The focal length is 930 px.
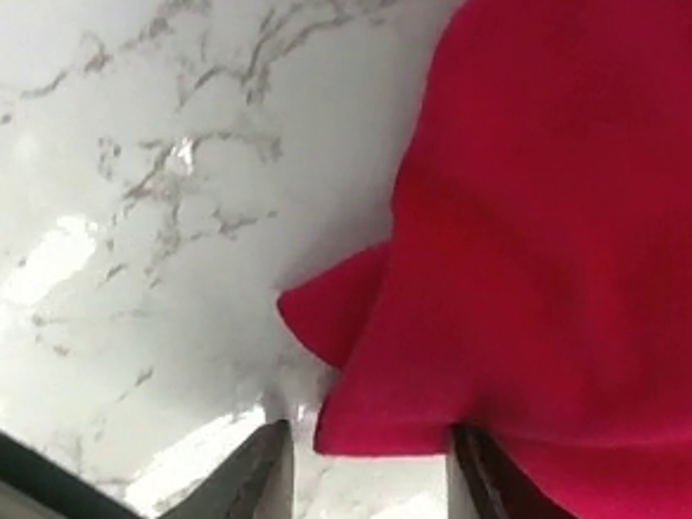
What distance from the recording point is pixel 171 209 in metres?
0.124

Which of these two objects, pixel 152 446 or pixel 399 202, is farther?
pixel 152 446

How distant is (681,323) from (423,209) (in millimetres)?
40

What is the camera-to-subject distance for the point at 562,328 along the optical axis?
0.425ft

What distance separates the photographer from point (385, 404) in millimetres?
138

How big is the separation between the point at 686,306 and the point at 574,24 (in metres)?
0.044

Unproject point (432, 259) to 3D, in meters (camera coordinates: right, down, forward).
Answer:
(0.012, 0.000, 0.124)

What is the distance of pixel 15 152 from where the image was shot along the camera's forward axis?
0.119 meters

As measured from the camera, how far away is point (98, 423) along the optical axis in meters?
0.151

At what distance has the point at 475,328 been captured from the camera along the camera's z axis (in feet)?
0.424

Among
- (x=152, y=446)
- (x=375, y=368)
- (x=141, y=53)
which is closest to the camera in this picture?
(x=141, y=53)

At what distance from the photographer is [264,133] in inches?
4.60

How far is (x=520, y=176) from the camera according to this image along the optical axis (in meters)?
0.117

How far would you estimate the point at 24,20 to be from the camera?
108 mm

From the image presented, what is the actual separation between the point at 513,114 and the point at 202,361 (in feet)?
0.200

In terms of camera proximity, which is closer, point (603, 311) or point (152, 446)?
point (603, 311)

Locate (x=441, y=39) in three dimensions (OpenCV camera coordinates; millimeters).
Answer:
(11, -25, 108)

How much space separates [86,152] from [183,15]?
0.023m

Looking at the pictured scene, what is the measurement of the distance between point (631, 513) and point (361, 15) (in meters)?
0.089

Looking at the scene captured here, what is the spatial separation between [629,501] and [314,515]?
2.22 inches

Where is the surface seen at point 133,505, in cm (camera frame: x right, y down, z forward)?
(-3.8, 4.4, 16.5)

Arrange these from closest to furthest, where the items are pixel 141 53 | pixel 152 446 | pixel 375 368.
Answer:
pixel 141 53
pixel 375 368
pixel 152 446

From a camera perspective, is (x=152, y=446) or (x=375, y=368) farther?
(x=152, y=446)
